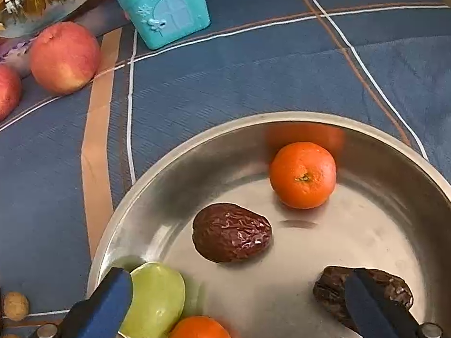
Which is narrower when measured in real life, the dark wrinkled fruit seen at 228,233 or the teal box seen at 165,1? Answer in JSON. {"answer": "dark wrinkled fruit"}
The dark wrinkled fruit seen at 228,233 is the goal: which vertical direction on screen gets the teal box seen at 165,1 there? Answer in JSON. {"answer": "down"}
